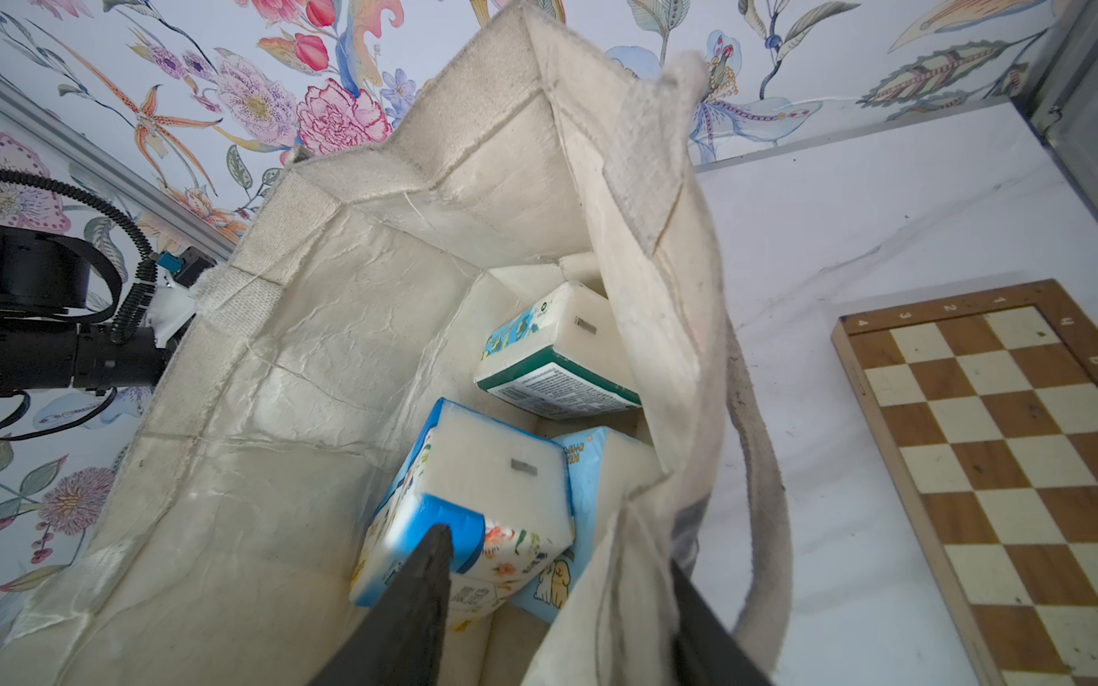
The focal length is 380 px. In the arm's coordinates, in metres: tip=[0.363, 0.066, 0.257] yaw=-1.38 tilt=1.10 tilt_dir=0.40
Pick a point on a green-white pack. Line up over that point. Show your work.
Green-white pack: pixel (552, 362)
Where the gripper would land: (663, 590)
Gap right in the picture ≈ -0.030 m
Gap up in the picture ≈ 0.106 m
Picture right, in the arm's axes = (cos(yaw), sin(yaw)) = (cos(-1.38), sin(-1.38)) = (0.190, -0.982)
Picture up, in the arm's axes = (-sin(yaw), cos(yaw)) = (0.982, 0.190)
Move = gap right · picture right + gap up · picture up = -0.030 · (0.190, -0.982) + 0.106 · (0.982, 0.190) = (0.098, 0.050) m
Target = tip + move = (0.363, 0.066) + (0.098, 0.050) = (0.461, 0.116) m
Distance to move = √(0.098² + 0.050²) = 0.110 m
Lined up to begin with (within 0.02 m)? 0.110 ≥ 0.02, so no
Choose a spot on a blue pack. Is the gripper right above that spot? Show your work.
Blue pack: pixel (493, 493)
Where the gripper would land: (663, 590)
Gap right in the picture ≈ -0.058 m
Gap up in the picture ≈ 0.035 m
Picture right, in the arm's axes = (cos(yaw), sin(yaw)) = (cos(-1.38), sin(-1.38)) = (0.190, -0.982)
Picture up, in the arm's axes = (-sin(yaw), cos(yaw)) = (0.982, 0.190)
Move = gap right · picture right + gap up · picture up = -0.058 · (0.190, -0.982) + 0.035 · (0.982, 0.190) = (0.023, 0.064) m
Target = tip + move = (0.363, 0.066) + (0.023, 0.064) = (0.386, 0.130) m
Distance to move = √(0.023² + 0.064²) = 0.068 m
Lined up (within 0.02 m)? 0.068 ≥ 0.02, so no
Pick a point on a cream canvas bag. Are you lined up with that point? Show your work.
Cream canvas bag: pixel (296, 387)
Where the gripper would land: (663, 590)
Gap right in the picture ≈ -0.194 m
Gap up in the picture ≈ 0.100 m
Picture right, in the arm's axes = (cos(yaw), sin(yaw)) = (cos(-1.38), sin(-1.38)) = (0.190, -0.982)
Picture up, in the arm's axes = (-sin(yaw), cos(yaw)) = (0.982, 0.190)
Move = gap right · picture right + gap up · picture up = -0.194 · (0.190, -0.982) + 0.100 · (0.982, 0.190) = (0.061, 0.210) m
Target = tip + move = (0.363, 0.066) + (0.061, 0.210) = (0.424, 0.276) m
Distance to move = √(0.061² + 0.210²) = 0.219 m
Lined up (within 0.02 m)? 0.219 ≥ 0.02, so no
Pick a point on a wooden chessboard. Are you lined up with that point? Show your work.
Wooden chessboard: pixel (981, 475)
Where the gripper would land: (663, 590)
Gap right in the picture ≈ 0.194 m
Gap up in the picture ≈ 0.052 m
Picture right, in the arm's axes = (cos(yaw), sin(yaw)) = (cos(-1.38), sin(-1.38)) = (0.190, -0.982)
Picture up, in the arm's axes = (-sin(yaw), cos(yaw)) = (0.982, 0.190)
Move = gap right · picture right + gap up · picture up = 0.194 · (0.190, -0.982) + 0.052 · (0.982, 0.190) = (0.088, -0.181) m
Target = tip + move = (0.363, 0.066) + (0.088, -0.181) = (0.451, -0.115) m
Distance to move = √(0.088² + (-0.181)²) = 0.201 m
Lined up (within 0.02 m)? 0.201 ≥ 0.02, so no
